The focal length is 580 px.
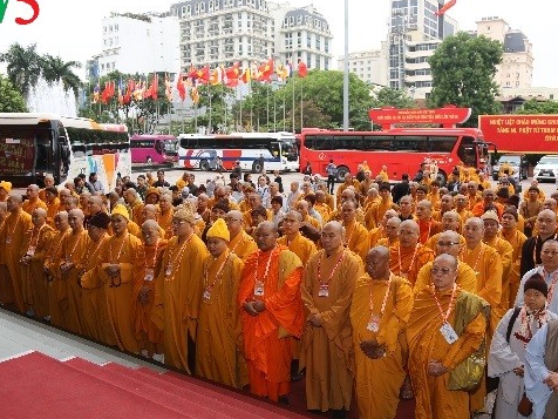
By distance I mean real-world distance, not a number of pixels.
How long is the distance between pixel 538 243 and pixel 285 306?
8.63ft

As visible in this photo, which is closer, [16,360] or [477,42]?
[16,360]

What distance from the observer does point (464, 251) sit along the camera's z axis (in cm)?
538

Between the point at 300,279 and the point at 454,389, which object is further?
the point at 300,279

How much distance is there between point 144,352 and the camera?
6.28 metres

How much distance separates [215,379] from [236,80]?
37618 mm

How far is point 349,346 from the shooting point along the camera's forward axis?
4586mm

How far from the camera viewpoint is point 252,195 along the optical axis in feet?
29.0

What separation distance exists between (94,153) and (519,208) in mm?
15090

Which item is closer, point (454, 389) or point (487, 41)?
point (454, 389)

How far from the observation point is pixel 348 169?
28.3 m

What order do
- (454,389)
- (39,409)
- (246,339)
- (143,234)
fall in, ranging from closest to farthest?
1. (39,409)
2. (454,389)
3. (246,339)
4. (143,234)

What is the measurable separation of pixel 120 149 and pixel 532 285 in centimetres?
2226

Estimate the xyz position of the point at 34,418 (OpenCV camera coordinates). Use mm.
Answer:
(-1227, 1049, 2952)

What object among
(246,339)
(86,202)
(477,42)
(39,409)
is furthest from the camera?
(477,42)

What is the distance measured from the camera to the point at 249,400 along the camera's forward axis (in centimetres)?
475

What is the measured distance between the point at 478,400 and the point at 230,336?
2.12 m

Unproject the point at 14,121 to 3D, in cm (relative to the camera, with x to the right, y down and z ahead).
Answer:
(-655, -218, 1473)

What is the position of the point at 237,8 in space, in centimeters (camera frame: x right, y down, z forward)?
(-407, -1976, 5765)

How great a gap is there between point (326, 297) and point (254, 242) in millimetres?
1367

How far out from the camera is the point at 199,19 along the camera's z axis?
187 feet

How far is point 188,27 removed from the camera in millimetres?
57083

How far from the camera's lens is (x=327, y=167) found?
28425mm
